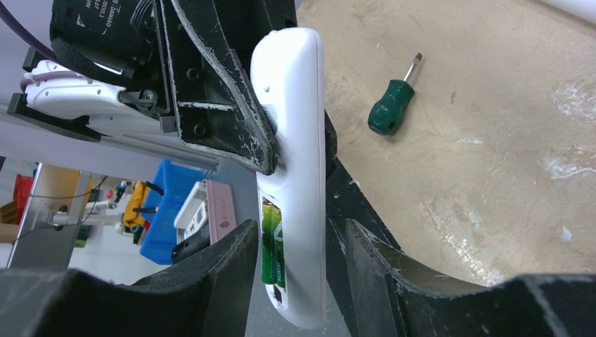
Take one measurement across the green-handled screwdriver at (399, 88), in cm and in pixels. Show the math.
Actual size ~ 10.1 cm
Opposite edges: (378, 132), (418, 53)
Apparent size = sqrt((418 - 378)**2 + (132 - 53)**2) = 89 px
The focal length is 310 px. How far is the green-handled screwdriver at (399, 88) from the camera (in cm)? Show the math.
Distance from the camera = focal length * actual size / apparent size = 310 * 10.1 / 89 = 35.2 cm
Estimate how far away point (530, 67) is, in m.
0.246
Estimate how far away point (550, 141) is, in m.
0.224
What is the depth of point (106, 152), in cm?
77.8
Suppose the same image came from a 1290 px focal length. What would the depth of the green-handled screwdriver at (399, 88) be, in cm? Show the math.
Distance from the camera = focal length * actual size / apparent size = 1290 * 10.1 / 89 = 146.4 cm
